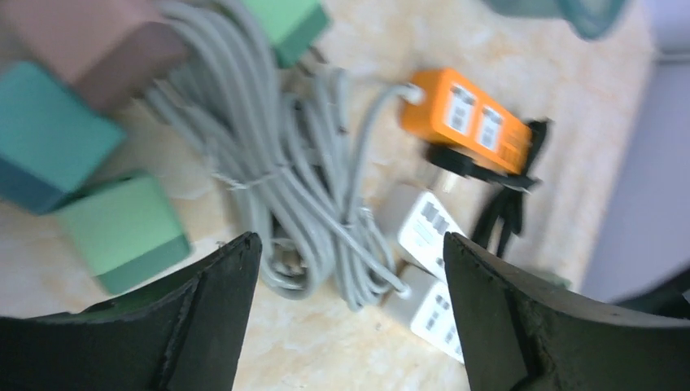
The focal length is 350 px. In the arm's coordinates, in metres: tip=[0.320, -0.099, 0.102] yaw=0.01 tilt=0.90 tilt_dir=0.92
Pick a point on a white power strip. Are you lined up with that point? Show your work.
White power strip: pixel (415, 221)
Going straight down, the gripper lands at: (286, 213)
Error right in the image ≈ 0.111 m
Error up in the image ≈ -0.025 m
Image right, in the arm's axes = (cos(yaw), sin(yaw)) = (cos(0.01), sin(0.01)) = (1.000, 0.010)
Image up, in the arm's axes = (-sin(yaw), cos(yaw)) = (-0.010, 1.000)
Move = error right · image right + error up · image up = 0.111 · (1.000, 0.010) + (-0.025) · (-0.010, 1.000) = (0.111, -0.024) m
Goal = tip + move = (0.320, -0.099) + (0.111, -0.024) = (0.431, -0.123) m
Distance to move = √(0.111² + (-0.024)²) = 0.114 m
Lined up (within 0.02 m)? 0.114 ≥ 0.02, so no
